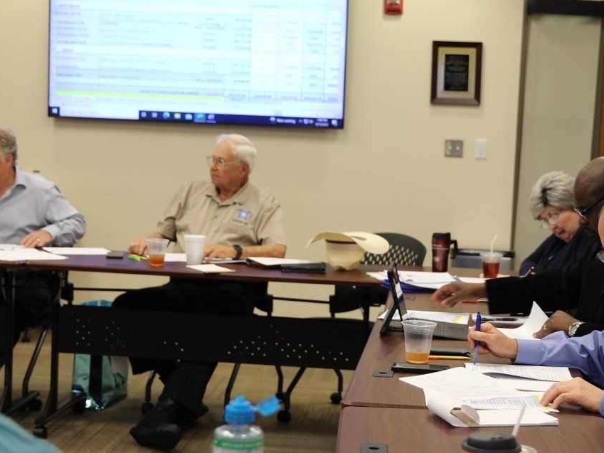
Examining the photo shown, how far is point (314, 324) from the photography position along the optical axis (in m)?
4.62

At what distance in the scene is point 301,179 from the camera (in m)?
6.60

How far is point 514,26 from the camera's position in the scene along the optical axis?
638cm

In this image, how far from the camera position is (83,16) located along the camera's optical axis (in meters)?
6.55

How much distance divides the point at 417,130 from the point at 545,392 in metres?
4.20

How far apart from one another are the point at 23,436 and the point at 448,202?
559cm

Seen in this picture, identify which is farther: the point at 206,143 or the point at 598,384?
the point at 206,143

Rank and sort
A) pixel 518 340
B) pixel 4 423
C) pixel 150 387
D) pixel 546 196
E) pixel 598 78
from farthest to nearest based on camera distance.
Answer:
1. pixel 598 78
2. pixel 150 387
3. pixel 546 196
4. pixel 518 340
5. pixel 4 423

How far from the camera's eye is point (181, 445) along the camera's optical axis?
4.58m

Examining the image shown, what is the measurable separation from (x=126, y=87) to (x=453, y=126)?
2.01 m

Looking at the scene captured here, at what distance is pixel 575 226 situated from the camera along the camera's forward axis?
422 cm

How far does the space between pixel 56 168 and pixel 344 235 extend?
276 cm

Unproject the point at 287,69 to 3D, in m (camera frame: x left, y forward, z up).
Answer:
(0.09, 6.45, 0.96)

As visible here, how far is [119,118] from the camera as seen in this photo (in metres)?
6.60

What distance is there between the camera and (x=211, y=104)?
6525 millimetres

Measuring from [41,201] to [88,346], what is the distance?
91 cm

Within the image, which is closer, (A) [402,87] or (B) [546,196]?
(B) [546,196]

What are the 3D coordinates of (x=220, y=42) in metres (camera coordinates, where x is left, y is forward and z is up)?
(0.48, 6.47, 1.12)

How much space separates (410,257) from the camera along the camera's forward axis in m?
5.65

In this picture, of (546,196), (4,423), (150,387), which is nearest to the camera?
(4,423)

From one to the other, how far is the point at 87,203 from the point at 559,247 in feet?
11.1

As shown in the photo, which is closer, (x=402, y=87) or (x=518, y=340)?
(x=518, y=340)

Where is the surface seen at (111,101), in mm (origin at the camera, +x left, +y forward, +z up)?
(1160, 6596, 767)
